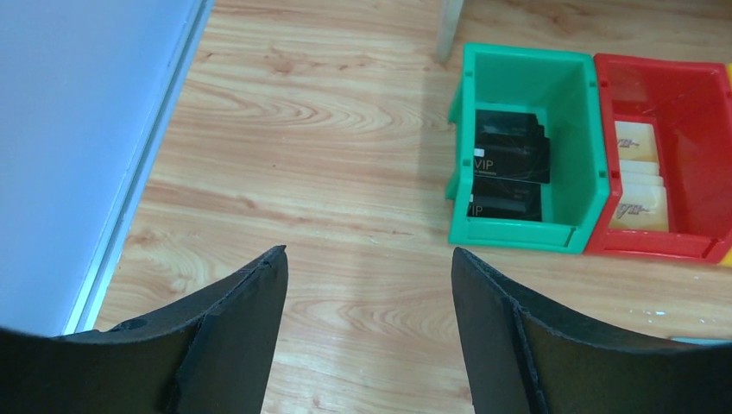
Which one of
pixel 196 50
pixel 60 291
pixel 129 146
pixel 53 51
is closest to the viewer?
pixel 53 51

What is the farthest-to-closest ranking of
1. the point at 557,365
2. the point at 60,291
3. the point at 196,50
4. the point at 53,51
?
the point at 196,50
the point at 60,291
the point at 53,51
the point at 557,365

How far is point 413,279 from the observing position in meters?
0.35

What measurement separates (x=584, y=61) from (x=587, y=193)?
0.410 ft

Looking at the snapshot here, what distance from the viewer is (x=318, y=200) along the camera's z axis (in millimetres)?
379

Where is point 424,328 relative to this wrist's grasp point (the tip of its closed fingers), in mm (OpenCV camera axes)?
(48, 90, 191)

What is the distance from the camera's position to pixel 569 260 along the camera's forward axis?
1.182ft

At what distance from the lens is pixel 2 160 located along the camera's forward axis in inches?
11.33

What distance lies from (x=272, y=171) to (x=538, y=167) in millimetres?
276

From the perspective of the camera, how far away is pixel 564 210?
13.65 inches

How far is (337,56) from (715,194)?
39.8 centimetres

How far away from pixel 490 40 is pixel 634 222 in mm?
257

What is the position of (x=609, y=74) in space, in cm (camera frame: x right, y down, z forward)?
(22.4, -12.9, 34.9)

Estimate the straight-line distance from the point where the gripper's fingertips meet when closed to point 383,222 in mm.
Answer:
223

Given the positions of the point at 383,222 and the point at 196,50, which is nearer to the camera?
the point at 383,222

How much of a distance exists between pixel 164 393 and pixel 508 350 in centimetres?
7.3

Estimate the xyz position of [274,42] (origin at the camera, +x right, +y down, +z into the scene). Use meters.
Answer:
(-0.117, -0.200, 0.442)

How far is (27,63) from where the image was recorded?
0.966ft

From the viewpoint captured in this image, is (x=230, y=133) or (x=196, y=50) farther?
(x=196, y=50)

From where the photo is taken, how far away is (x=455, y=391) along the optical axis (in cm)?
32.4

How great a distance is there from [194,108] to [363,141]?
0.19 metres

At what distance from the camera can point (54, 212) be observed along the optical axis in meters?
0.34

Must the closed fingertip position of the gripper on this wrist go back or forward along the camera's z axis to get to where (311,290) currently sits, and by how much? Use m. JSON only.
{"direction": "forward", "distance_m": 0.202}

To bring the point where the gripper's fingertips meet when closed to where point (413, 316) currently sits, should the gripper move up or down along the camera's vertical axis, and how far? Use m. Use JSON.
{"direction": "down", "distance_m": 0.080}

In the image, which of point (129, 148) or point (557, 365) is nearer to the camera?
point (557, 365)

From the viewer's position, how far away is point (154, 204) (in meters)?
0.38

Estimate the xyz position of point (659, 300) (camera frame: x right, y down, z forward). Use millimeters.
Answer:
(271, 85, 348)
